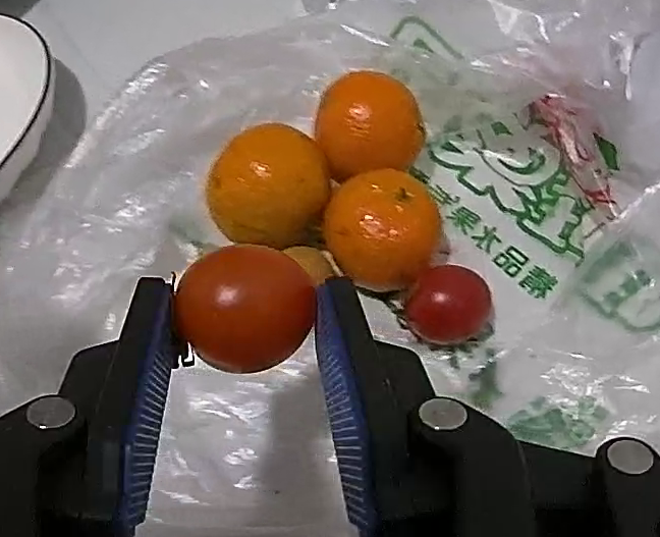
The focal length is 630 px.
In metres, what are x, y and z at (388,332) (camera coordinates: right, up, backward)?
(0.020, -0.022, -0.212)

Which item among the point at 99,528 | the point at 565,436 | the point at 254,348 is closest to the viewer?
the point at 99,528

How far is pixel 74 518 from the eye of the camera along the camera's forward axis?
0.225 ft

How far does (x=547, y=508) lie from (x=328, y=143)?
6.53 inches

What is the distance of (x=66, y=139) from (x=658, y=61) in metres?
0.25

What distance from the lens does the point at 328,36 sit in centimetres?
24.4

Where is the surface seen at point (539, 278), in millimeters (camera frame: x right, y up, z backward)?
(76, -6, -221)

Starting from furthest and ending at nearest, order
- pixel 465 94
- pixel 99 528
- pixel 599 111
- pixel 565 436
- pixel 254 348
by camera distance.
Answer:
pixel 465 94, pixel 599 111, pixel 565 436, pixel 254 348, pixel 99 528

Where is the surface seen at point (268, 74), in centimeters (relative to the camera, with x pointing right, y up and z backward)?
(-2.4, 7.8, -24.2)

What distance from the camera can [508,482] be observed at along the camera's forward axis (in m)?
0.07

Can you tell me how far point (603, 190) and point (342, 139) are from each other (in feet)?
0.33

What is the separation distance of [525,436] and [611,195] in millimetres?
95

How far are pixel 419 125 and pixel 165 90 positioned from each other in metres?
0.09

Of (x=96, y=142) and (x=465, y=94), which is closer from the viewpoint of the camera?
(x=96, y=142)

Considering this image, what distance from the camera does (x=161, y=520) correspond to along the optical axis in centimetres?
17.5

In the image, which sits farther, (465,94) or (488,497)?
(465,94)

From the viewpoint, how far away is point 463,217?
23.7 centimetres

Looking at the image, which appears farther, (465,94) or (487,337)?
(465,94)

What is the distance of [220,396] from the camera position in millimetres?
199

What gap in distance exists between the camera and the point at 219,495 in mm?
181

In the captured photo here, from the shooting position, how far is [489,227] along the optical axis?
0.23m

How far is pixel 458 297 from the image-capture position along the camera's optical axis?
0.628 ft
